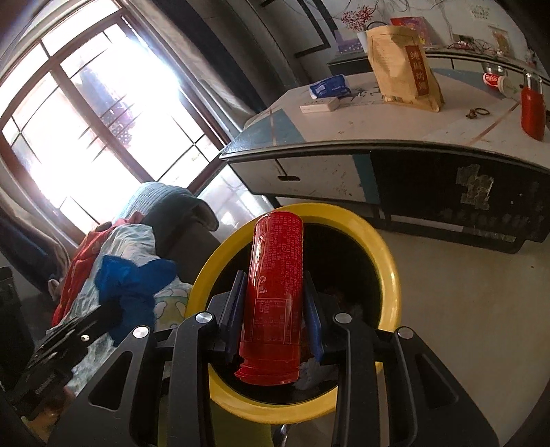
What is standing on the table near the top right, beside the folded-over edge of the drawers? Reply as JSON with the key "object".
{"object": "brown paper bag"}
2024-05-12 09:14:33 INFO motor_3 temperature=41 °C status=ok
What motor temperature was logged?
41 °C
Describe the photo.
A gripper holds a clear red bottle over a round yellow-rimmed bin, in a room with a large window, a table with drawers and some cloth items on the left.
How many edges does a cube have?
12 edges
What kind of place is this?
A room with a large window
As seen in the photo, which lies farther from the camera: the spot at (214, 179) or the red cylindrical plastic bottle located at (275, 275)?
the spot at (214, 179)
